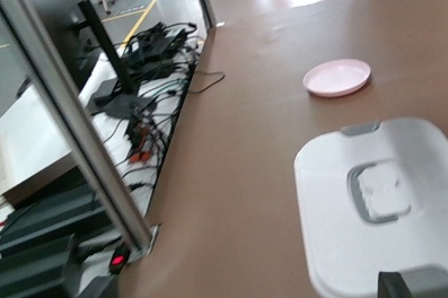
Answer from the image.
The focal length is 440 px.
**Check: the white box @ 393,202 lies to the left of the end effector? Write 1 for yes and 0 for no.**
0

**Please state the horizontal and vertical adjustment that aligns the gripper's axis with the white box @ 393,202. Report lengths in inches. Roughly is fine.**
6 right and 3 down

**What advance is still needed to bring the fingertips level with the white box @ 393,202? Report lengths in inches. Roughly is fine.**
16

